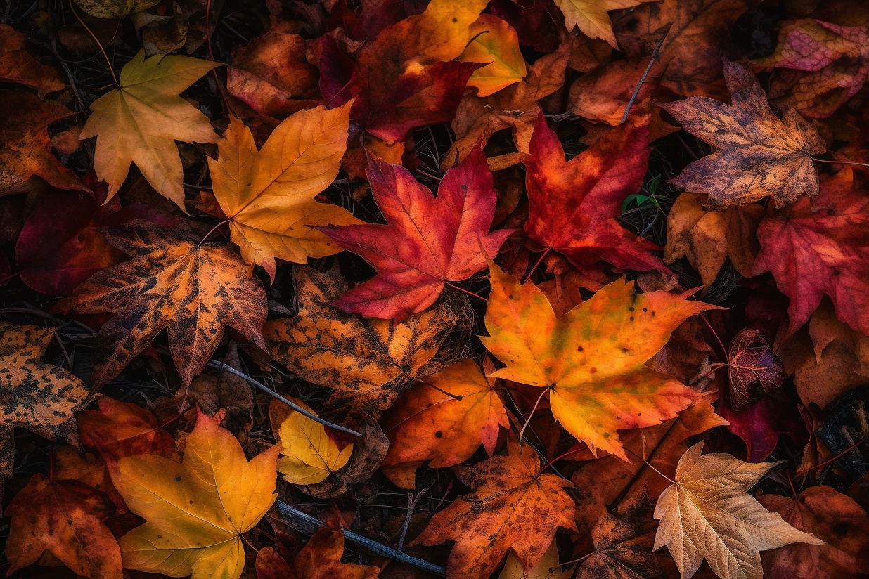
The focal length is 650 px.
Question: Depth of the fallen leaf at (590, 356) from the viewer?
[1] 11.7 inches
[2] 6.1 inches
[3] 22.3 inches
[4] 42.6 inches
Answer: [1] 11.7 inches

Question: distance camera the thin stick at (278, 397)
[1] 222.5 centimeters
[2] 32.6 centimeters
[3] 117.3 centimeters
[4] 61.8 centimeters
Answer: [2] 32.6 centimeters

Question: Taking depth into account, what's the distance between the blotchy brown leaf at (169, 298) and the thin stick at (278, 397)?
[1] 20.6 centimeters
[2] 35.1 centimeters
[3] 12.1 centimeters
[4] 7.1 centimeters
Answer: [4] 7.1 centimeters

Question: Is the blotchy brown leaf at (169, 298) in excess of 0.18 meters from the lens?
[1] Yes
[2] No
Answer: [1] Yes

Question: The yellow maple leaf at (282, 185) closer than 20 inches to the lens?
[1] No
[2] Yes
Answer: [2] Yes

